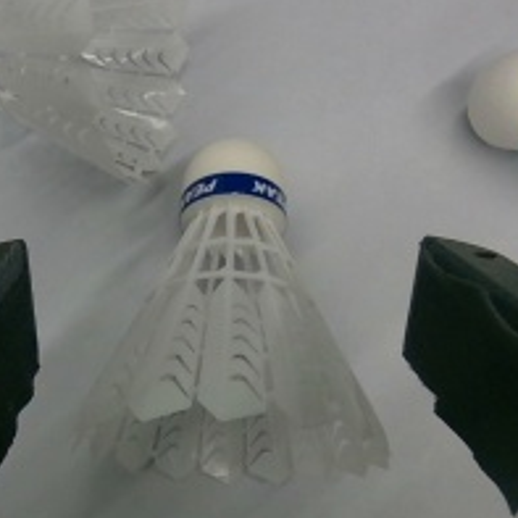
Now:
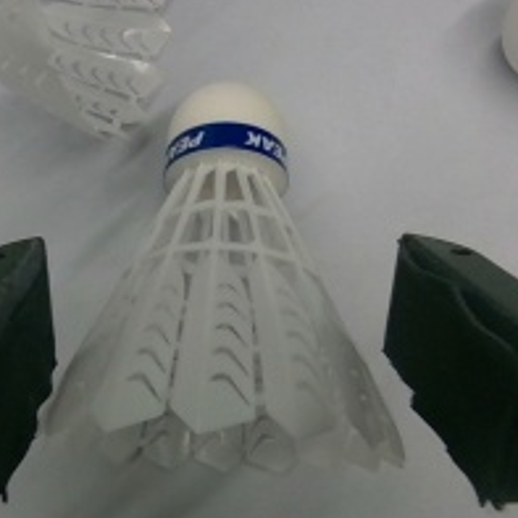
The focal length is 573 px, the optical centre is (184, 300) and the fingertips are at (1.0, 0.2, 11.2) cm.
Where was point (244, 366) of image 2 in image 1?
[257, 370]
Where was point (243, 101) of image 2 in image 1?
[249, 155]
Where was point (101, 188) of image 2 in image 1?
[122, 225]
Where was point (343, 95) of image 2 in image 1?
[333, 154]
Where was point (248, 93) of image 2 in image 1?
[254, 148]
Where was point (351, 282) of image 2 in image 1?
[341, 311]
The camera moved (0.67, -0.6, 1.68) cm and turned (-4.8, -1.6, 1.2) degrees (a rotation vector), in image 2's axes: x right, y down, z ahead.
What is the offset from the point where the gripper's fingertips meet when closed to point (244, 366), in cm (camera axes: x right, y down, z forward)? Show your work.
In image 1: (257, 370)
Lens distortion: small
With the camera's turn undone = (257, 370) rotated by (4.8, 1.6, -1.2) degrees = (274, 320)
Parallax in y = 320 − 366 = -46 px
Pixels from centre = 320 − 300 = 20 px
Depth = (focal length × move down − pixels from centre × move ahead) ÷ parallax = (573 × (-0.6) − 20 × 1.68) ÷ (-46) = (-343.8 − 33.6) ÷ (-46) = -377.4 ÷ (-46) = 8.2 cm
Right of the camera = (x − centre x) × depth ÷ focal length = (244 − 184) × 8.2 ÷ 573 = 0.9 cm
Down from the camera = (y − centre y) × depth ÷ focal length = (366 − 300) × 8.2 ÷ 573 = 0.9 cm
Offset = (right, down, depth) − fingertips = (0.9, 0.9, 8.2) − (1.0, 0.2, 11.2) = (-0.1, 0.7, -3.0) cm
Between the fingers? maybe
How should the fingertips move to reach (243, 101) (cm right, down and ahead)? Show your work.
In image 1: (249, 155)
Lens distortion: small
With the camera's turn undone = (249, 155) rotated by (4.8, 1.6, -1.2) degrees = (263, 101)
Parallax in x = 263 − 243 = 20 px
Pixels from centre = 263 − 184 = 79 px
Depth = (focal length × move right − pixels from centre × move ahead) ÷ parallax = (573 × 0.67 − 79 × 1.68) ÷ 20 = (383.91 − 132.72) ÷ 20 = 251.19 ÷ 20 = 12.6 cm
Right of the camera = (x − centre x) × depth ÷ focal length = (243 − 184) × 12.6 ÷ 573 = 1.3 cm
Down from the camera = (y − centre y) × depth ÷ focal length = (101 − 300) × 12.6 ÷ 573 = -4.4 cm
Offset = (right, down, depth) − fingertips = (1.3, -4.4, 12.6) − (1.0, 0.2, 11.2) = (0.3, -4.6, 1.4) cm
Between the fingers? no
